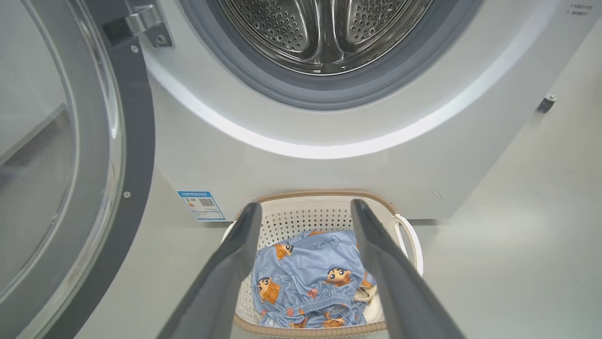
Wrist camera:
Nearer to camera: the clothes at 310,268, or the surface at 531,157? clothes at 310,268
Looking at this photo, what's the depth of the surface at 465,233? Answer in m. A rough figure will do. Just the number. 0.52
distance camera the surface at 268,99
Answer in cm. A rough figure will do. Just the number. 33
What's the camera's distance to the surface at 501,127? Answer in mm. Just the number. 327
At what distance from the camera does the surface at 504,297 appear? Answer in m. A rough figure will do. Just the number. 0.42
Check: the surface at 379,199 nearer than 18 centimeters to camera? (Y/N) N
